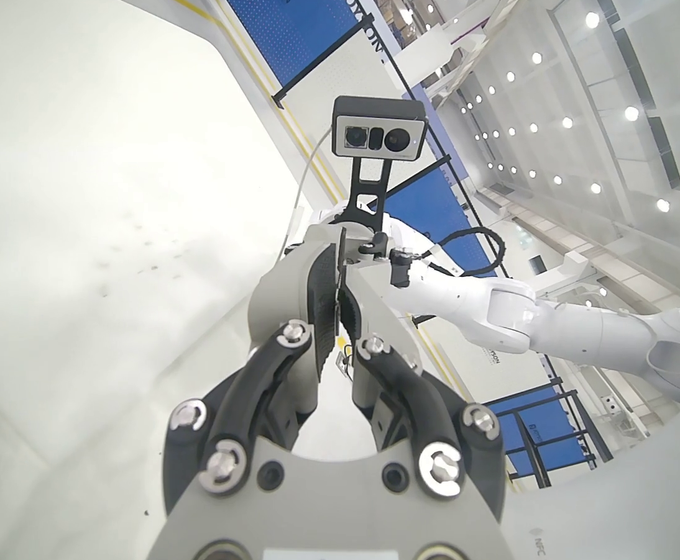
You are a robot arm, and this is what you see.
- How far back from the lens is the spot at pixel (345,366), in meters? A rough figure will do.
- I'd say 0.52 m.
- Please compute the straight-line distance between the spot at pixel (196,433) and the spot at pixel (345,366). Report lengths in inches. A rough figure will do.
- Best guess: 18 in.
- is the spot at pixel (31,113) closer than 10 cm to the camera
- No
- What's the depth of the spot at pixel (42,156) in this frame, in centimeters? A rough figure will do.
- About 21 cm from the camera.
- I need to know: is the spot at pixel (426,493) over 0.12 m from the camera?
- No
